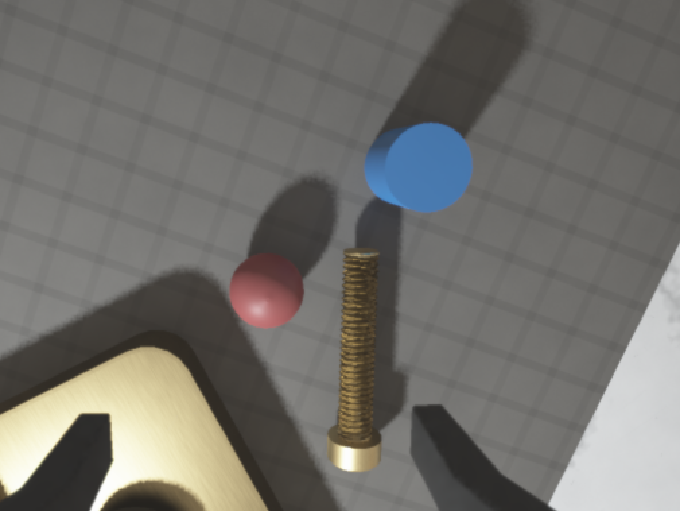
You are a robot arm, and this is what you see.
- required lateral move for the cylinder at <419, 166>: right
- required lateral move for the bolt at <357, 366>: right
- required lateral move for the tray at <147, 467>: left
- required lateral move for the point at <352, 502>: right
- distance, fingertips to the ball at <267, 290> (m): 0.141
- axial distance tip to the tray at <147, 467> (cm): 17.4
